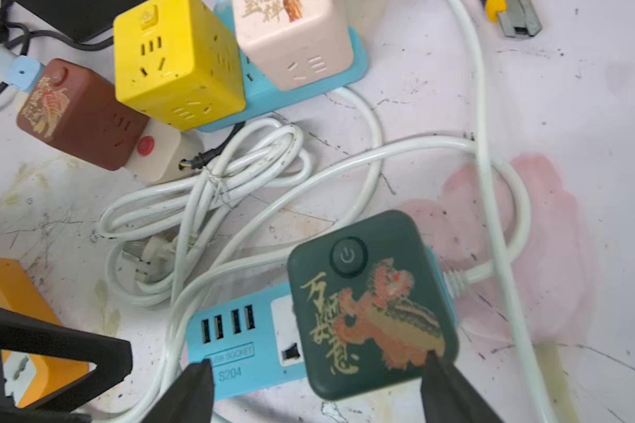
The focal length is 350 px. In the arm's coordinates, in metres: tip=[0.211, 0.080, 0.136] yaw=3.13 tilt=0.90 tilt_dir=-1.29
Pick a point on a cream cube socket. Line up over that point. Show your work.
Cream cube socket: pixel (292, 28)
Going straight down, the gripper lands at: (348, 369)
Error right in the picture ≈ -0.026 m
Error up in the picture ≈ 0.150 m
Picture right, in the arm's axes = (cos(yaw), sin(yaw)) = (cos(3.13), sin(3.13)) = (-1.000, 0.012)
Picture up, in the arm's axes = (-sin(yaw), cos(yaw)) = (-0.012, -1.000)
Move = error right × picture right + error up × picture up = -0.026 × (-1.000, 0.012) + 0.150 × (-0.012, -1.000) = (0.024, -0.150) m
Target = tip + move = (0.211, 0.080) + (0.024, -0.150) = (0.235, -0.070) m
Length of the move = √(0.024² + (-0.150)²) = 0.152 m
Lined up already (within 0.02 m)? 0.152 ≥ 0.02, so no
